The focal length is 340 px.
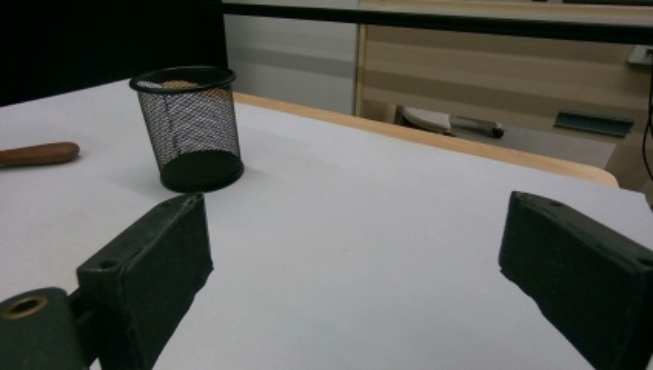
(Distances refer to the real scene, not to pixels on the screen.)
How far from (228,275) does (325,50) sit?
1437 millimetres

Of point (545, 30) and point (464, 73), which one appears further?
point (464, 73)

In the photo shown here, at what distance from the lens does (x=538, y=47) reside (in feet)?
3.74

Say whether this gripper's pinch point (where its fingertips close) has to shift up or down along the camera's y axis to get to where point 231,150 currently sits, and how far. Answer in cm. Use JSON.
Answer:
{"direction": "up", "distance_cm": 3.9}

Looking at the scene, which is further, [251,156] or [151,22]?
[151,22]

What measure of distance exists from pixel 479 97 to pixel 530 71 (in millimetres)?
189

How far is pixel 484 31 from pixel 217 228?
1.00 metres

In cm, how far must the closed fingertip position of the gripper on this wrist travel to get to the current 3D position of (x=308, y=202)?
19.4

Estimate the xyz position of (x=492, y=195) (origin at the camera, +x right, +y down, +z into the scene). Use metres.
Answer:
(0.159, 0.010, 0.318)

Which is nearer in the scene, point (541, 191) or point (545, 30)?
point (541, 191)

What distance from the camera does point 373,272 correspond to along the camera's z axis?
0.23 meters

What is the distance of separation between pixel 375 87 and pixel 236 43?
0.76 meters

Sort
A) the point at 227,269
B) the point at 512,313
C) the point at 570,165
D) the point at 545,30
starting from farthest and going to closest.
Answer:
1. the point at 545,30
2. the point at 570,165
3. the point at 227,269
4. the point at 512,313

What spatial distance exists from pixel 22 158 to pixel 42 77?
117.5 cm

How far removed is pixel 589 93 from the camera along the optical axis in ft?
3.70

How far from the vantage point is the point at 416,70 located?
138.3 centimetres

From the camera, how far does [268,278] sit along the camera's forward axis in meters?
0.23

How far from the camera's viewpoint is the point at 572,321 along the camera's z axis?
0.07m

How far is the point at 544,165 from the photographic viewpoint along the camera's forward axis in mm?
411

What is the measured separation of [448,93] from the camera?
1.36m

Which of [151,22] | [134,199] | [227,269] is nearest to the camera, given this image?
[227,269]

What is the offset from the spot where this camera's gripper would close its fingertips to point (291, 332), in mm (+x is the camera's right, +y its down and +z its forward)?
(-28, 78, 79)

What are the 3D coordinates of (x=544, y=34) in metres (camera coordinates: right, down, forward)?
(0.584, -0.400, 0.886)

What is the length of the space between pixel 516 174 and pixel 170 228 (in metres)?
0.37

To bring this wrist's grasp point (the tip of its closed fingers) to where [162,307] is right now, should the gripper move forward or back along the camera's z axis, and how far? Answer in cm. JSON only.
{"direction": "back", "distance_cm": 4.4}

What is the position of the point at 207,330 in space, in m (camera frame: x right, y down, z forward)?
(-0.068, 0.084, 0.191)

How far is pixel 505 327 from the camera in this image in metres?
0.20
